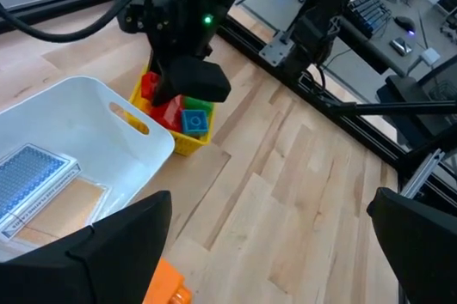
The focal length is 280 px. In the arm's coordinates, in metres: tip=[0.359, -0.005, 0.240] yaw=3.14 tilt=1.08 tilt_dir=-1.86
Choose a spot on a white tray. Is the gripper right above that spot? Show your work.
White tray: at (71, 124)
Spot straight below the gripper: (144, 301)
Error right in the image ≈ -0.132 m
Error up in the image ≈ 0.184 m
Image right, in the arm's axes = (cos(yaw), sin(yaw)) = (cos(3.14), sin(3.14)) = (-1.000, 0.002)
Image up, in the arm's axes = (-sin(yaw), cos(yaw)) = (-0.002, -1.000)
Move = error right × image right + error up × image up = -0.132 × (-1.000, 0.002) + 0.184 × (-0.002, -1.000) = (0.132, -0.184) m
New position = tip + move = (0.359, -0.005) + (0.132, -0.184) = (0.491, -0.189) m
Length of the move = √(0.132² + (-0.184)²) = 0.226 m
Lined up (within 0.02 m)? 0.226 ≥ 0.02, so no
